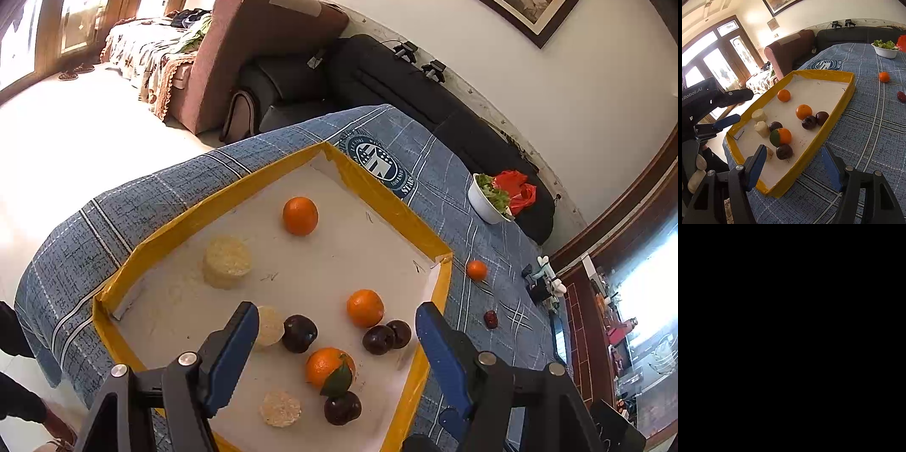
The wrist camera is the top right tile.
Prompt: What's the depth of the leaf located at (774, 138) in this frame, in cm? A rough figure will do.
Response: 18 centimetres.

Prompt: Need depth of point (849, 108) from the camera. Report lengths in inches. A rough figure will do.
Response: 8 inches.

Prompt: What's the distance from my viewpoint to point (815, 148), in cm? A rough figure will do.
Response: 15 centimetres.

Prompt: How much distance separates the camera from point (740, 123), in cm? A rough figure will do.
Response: 28 centimetres.

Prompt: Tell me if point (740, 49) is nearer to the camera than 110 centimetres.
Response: No.

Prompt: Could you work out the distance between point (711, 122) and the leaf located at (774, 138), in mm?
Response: 3158 millimetres.

